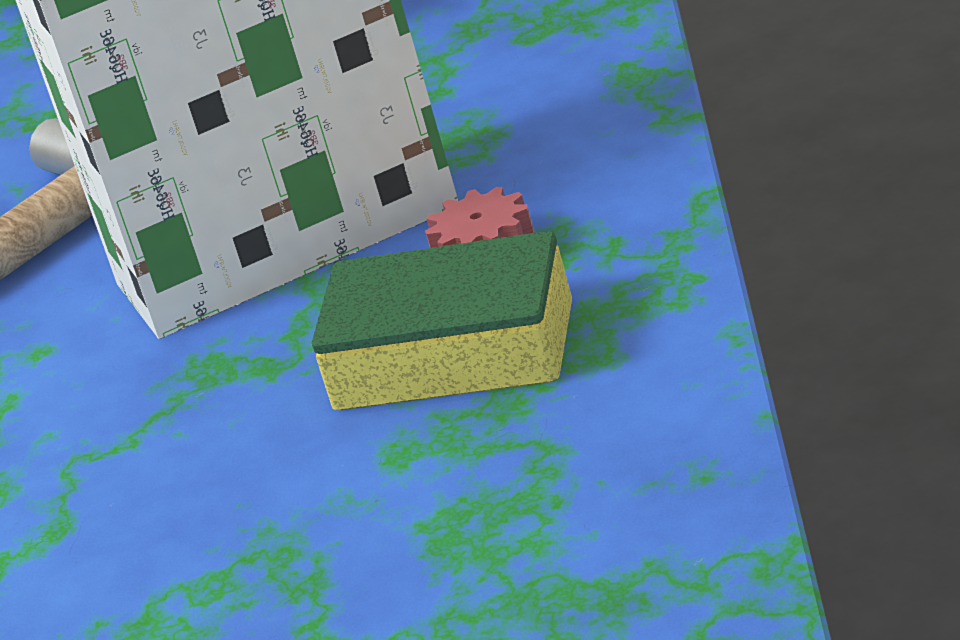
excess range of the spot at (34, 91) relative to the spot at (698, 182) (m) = 0.24
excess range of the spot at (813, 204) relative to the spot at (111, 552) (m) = 1.54
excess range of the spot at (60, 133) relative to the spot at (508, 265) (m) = 0.23
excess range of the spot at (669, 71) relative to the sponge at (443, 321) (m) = 0.21
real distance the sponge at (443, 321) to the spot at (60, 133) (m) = 0.33
